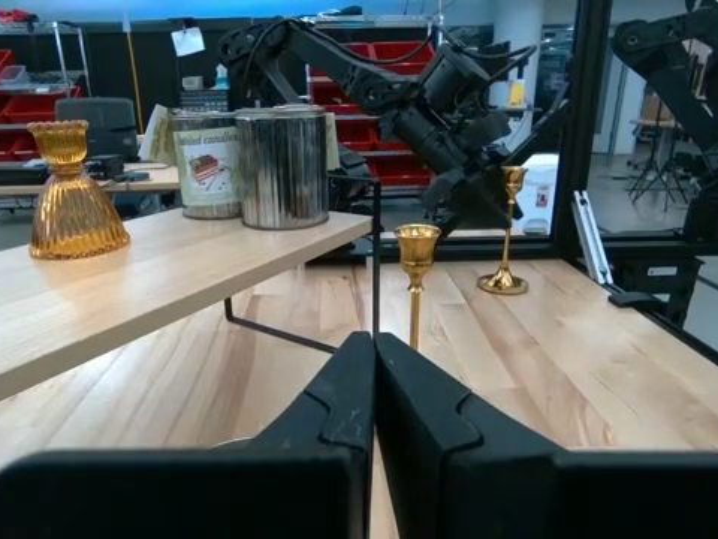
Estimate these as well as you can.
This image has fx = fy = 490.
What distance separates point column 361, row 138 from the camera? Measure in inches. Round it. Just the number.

143

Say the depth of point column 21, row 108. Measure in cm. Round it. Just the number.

390

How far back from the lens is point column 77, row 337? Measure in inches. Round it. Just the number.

8

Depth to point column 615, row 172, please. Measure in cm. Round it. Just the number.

456

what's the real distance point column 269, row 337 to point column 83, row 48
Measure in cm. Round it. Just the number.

451

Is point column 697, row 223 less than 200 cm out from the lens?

Yes.

